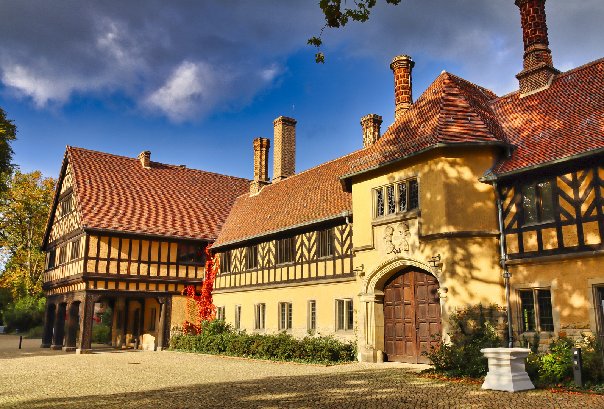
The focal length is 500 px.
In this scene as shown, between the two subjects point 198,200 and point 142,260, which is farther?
point 198,200

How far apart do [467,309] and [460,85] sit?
7.43 meters

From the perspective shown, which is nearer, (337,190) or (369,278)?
(369,278)

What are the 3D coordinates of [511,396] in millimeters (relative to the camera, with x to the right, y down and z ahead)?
(3631, 3320, 8602)

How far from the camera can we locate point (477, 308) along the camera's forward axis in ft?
39.2

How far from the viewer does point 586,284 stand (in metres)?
10.6

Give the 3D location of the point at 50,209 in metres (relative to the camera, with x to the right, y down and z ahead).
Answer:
(-14.04, 0.26, 27.80)

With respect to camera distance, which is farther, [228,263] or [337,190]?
[228,263]

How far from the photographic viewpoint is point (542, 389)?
920 centimetres

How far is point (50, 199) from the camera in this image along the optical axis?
3872 centimetres

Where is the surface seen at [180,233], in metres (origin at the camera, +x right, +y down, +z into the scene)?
(-6.00, 1.45, 24.59)

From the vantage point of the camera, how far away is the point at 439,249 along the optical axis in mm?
12734

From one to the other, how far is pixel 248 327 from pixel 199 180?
11.4 meters

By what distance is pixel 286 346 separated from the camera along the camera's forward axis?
1631cm

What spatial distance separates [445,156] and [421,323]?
15.4 ft

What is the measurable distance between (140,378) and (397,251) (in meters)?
7.51

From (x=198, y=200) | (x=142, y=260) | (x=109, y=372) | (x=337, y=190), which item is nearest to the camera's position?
(x=109, y=372)

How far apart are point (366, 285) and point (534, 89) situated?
7.73 m

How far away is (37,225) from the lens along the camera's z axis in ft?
129

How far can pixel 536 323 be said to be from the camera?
11.5 m

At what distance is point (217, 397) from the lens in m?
9.11

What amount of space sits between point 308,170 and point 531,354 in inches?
572

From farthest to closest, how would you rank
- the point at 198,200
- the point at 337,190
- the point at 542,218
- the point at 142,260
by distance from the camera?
the point at 198,200
the point at 142,260
the point at 337,190
the point at 542,218
